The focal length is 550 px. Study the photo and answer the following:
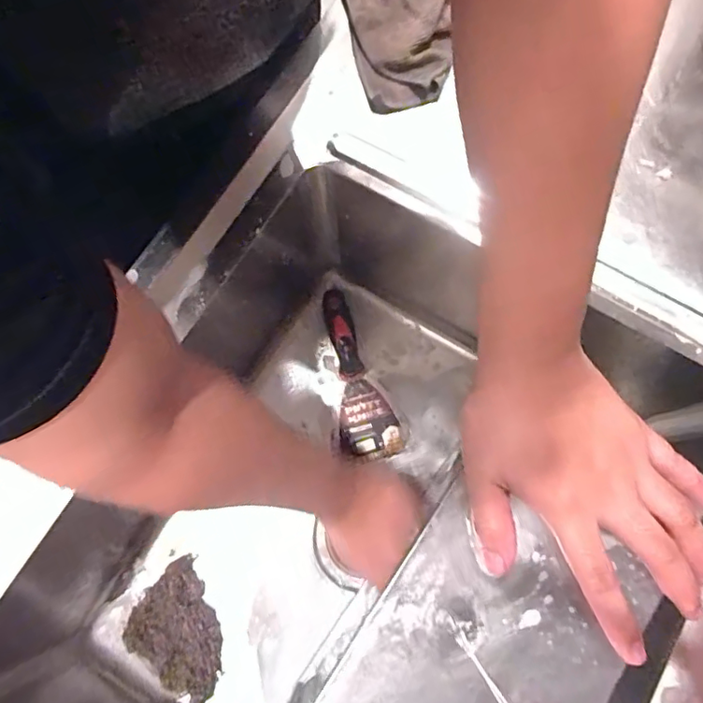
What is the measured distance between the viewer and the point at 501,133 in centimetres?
27.8

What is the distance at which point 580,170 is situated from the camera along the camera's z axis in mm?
274

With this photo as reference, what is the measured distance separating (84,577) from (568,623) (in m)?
0.461

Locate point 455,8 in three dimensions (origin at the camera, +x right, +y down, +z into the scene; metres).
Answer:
(0.053, -0.175, 0.281)

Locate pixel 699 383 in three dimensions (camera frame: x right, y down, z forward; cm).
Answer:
(27.6, 2.6, 43.6)

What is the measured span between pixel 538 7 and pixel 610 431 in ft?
0.744

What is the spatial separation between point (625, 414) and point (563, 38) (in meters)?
0.211

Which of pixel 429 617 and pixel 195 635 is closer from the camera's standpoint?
pixel 429 617

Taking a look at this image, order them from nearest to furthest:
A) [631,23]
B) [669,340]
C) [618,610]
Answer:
[631,23], [618,610], [669,340]

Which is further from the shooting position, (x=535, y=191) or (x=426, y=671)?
(x=426, y=671)

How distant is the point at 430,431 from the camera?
0.628 meters

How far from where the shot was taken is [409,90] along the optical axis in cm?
47.0

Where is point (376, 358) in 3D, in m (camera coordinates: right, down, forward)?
(0.030, 0.008, 0.655)

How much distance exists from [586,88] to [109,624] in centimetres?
62.5

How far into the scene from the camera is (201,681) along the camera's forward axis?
1.786 feet

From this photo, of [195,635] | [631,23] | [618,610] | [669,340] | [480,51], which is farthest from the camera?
[195,635]

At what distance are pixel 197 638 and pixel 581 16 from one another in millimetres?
591

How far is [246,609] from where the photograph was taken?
0.594m

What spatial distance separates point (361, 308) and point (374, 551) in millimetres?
285

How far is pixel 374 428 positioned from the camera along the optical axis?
62.7cm

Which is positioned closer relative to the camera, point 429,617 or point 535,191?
point 535,191

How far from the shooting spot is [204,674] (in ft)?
1.796

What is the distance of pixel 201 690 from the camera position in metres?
0.543
